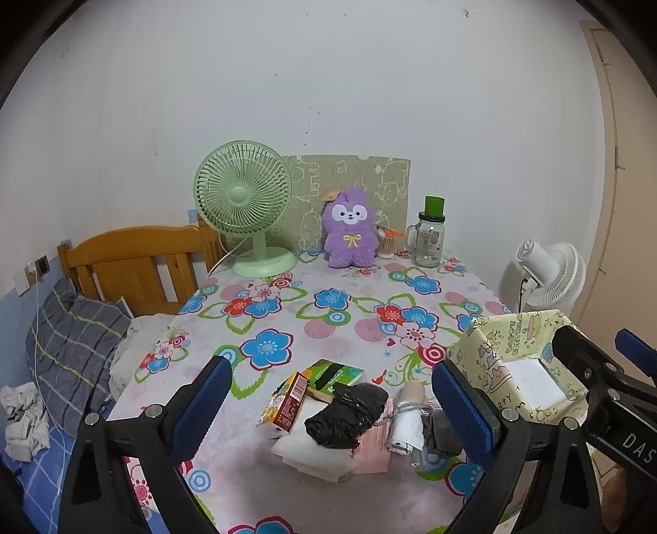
Looking at the front of a transparency of this image, is the purple plush toy on the left or right of the green desk fan?
=> right
In a horizontally mirrored copy of this shot, the purple plush toy sits on which side of the green desk fan, left or right?
=> left
If this were one lens of a stereo pair, which would show the larger disparity between left and right images: the purple plush toy or the green packet at (x=322, y=373)?
=> the green packet
